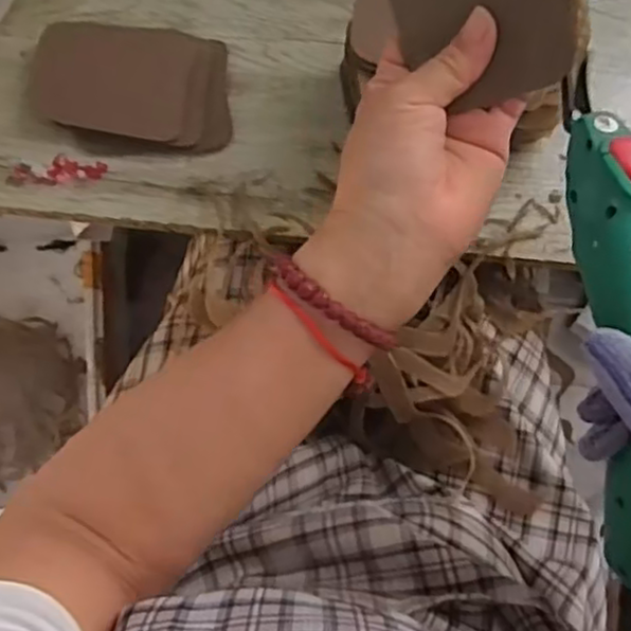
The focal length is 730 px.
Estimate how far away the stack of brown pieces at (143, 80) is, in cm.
50.9
